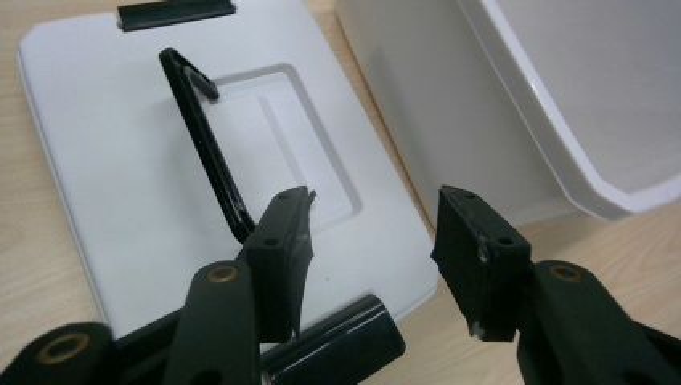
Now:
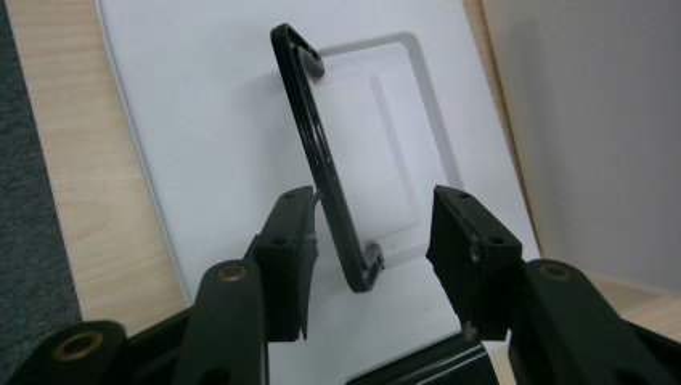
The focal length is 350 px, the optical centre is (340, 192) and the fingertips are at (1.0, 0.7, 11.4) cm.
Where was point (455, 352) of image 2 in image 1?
[357, 313]
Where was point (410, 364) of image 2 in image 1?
[318, 329]
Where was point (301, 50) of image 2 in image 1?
[187, 68]
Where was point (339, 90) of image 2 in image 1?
[231, 107]
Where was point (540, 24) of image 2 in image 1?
[386, 51]
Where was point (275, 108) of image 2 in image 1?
[175, 125]
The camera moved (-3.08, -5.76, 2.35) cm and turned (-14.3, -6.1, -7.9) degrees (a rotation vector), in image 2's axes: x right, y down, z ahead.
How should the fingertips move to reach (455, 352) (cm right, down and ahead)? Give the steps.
Same point in image 1: (357, 313)
Lens distortion: small
Corrected for the turn = (357, 313) rotated by (14.3, 6.1, 7.9) degrees = (383, 226)
Parallax in y = 226 - 352 = -126 px
Pixels from centre = 226 - 192 = 34 px
Depth = (focal length · move down - pixels from centre · move ahead) / parallax = (350 · (-5.76) - 34 · 2.35) / (-126) = (-2016 - 79.9) / (-126) = -2095.9 / (-126) = 16.6 cm
Right of the camera = (x - centre x) · depth / focal length = (455 - 340) · 16.6 / 350 = 5.5 cm
Down from the camera = (y - centre y) · depth / focal length = (352 - 192) · 16.6 / 350 = 7.6 cm
From the fingertips = (right, down, depth) - fingertips = (5.5, 7.6, 16.6) - (1.0, 0.7, 11.4) = (4.5, 6.9, 5.2) cm
Between the fingers? no
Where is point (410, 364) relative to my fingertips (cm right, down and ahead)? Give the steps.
Same point in image 1: (318, 329)
Lens distortion: small
Corrected for the turn = (318, 329) rotated by (14.3, 6.1, 7.9) degrees = (344, 234)
Parallax in y = 234 - 364 = -130 px
Pixels from centre = 234 - 192 = 42 px
Depth = (focal length · move down - pixels from centre · move ahead) / parallax = (350 · (-5.76) - 42 · 2.35) / (-130) = (-2016 - 98.7) / (-130) = -2114.7 / (-130) = 16.3 cm
Right of the camera = (x - centre x) · depth / focal length = (410 - 340) · 16.3 / 350 = 3.3 cm
Down from the camera = (y - centre y) · depth / focal length = (364 - 192) · 16.3 / 350 = 8.0 cm
From the fingertips = (right, down, depth) - fingertips = (3.3, 8.0, 16.3) - (1.0, 0.7, 11.4) = (2.3, 7.3, 4.9) cm
Between the fingers? no
